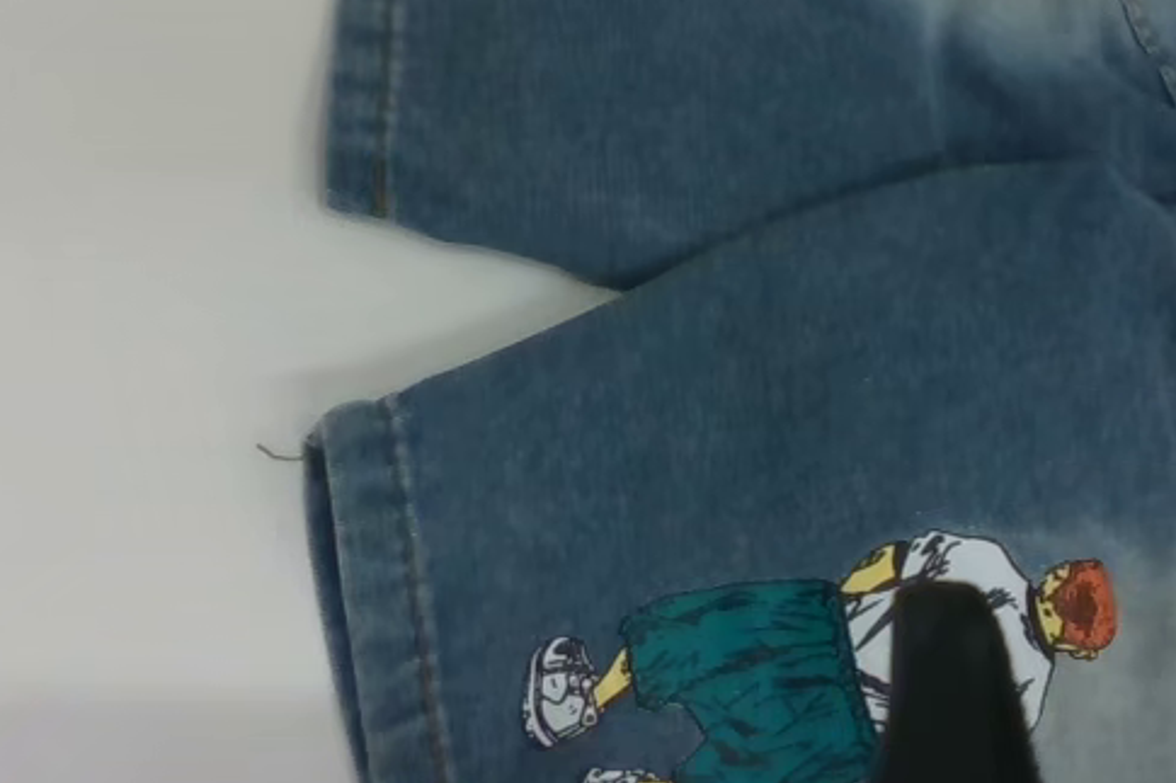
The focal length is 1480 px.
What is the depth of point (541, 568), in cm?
37.4
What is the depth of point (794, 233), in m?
0.410
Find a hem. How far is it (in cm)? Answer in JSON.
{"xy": [367, 561], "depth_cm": 35.8}
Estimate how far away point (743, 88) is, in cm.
42.7
